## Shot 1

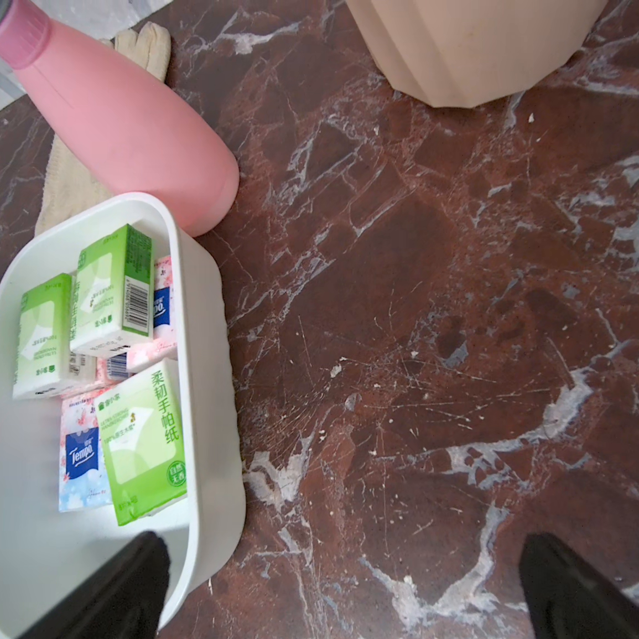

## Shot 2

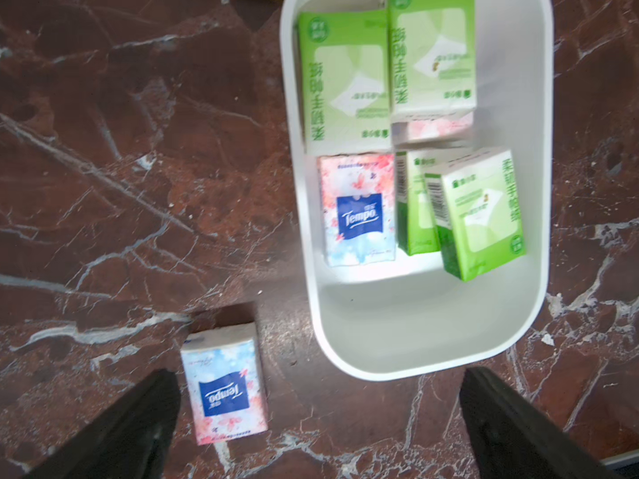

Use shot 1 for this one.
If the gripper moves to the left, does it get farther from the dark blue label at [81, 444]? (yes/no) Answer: No.
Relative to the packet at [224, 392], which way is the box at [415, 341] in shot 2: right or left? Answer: Right.
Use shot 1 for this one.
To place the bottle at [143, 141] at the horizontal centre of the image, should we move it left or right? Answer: Right.
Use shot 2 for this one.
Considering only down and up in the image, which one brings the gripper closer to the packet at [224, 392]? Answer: Down.
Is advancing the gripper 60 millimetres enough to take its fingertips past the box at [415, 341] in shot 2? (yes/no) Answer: No.
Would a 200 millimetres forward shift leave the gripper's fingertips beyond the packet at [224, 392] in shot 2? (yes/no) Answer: Yes.
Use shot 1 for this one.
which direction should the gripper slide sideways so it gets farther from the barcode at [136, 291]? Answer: Right.
